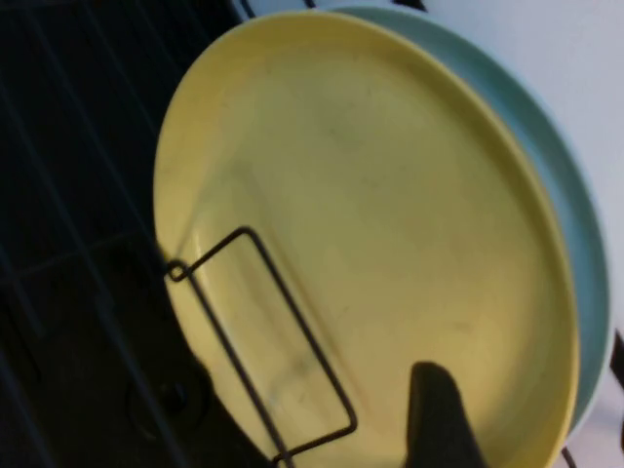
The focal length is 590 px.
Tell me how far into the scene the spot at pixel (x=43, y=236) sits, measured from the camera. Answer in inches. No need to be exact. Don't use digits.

Eleven inches

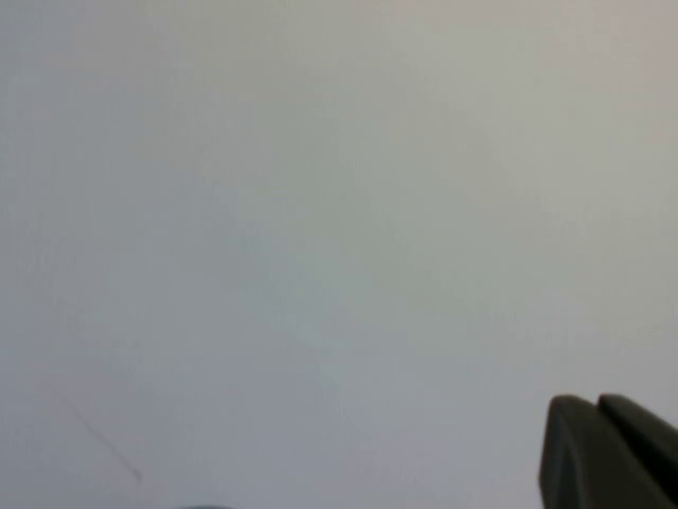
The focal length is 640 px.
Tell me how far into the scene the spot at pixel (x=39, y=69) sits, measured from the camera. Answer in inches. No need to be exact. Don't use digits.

Sixteen inches

